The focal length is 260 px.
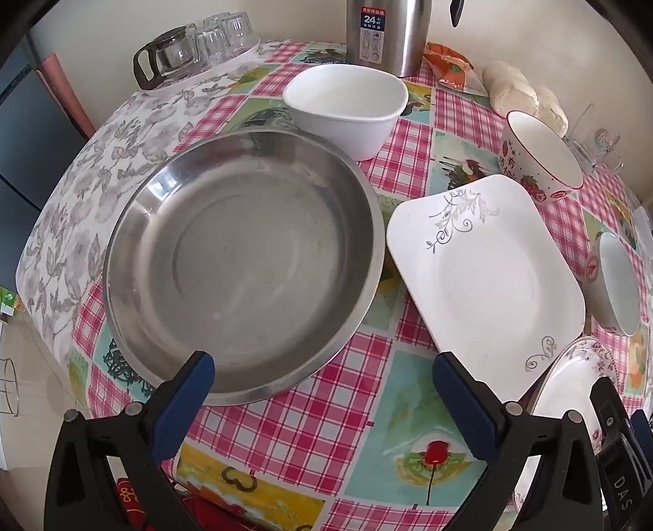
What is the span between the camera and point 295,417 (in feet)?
0.493

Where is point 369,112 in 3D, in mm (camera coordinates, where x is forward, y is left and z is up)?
(255, -49, 175)

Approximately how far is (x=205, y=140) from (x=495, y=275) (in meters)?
0.292

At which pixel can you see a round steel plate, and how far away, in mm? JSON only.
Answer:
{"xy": [243, 264], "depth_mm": 197}

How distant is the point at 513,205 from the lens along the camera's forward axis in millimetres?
191

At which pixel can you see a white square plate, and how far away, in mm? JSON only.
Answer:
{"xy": [486, 280], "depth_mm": 182}

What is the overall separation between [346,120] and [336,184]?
0.054 meters

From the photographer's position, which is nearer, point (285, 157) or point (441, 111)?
point (285, 157)

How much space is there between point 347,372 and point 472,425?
10.7 cm

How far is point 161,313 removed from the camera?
0.180 metres

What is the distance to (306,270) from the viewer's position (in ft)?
0.634

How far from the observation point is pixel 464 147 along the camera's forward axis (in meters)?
0.248

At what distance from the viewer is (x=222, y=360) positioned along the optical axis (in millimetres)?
166

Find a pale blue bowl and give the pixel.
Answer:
[617,285]

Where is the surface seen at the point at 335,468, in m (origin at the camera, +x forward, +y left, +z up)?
(0.135, -0.007, -0.137)

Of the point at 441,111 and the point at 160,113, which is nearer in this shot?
the point at 441,111

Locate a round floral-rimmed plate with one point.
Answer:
(575, 381)

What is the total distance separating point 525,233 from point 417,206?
0.119 metres

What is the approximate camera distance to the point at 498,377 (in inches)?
5.62

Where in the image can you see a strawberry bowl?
(541, 158)

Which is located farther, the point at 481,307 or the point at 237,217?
the point at 237,217

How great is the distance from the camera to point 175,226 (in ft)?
0.696

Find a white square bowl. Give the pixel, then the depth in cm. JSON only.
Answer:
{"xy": [344, 108], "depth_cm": 26.2}
